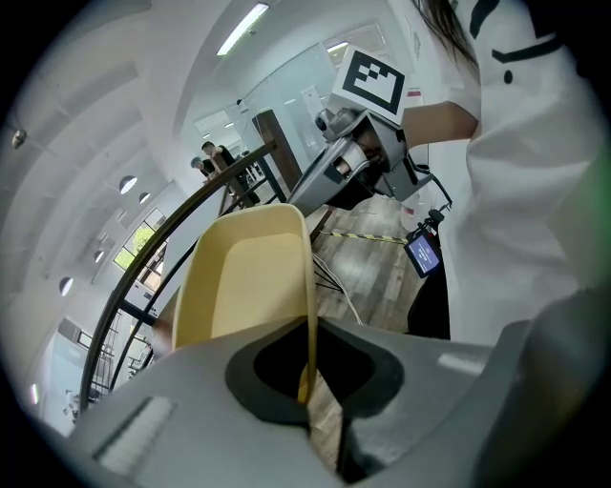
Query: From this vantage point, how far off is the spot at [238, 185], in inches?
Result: The camera is 91.7 in from the spot at [238, 185].
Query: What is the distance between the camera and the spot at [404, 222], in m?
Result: I'd say 1.227 m.
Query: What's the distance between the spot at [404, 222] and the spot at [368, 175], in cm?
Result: Looks like 136.9 cm.
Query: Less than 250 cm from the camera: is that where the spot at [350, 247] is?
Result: Yes.
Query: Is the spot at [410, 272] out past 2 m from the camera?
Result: No.
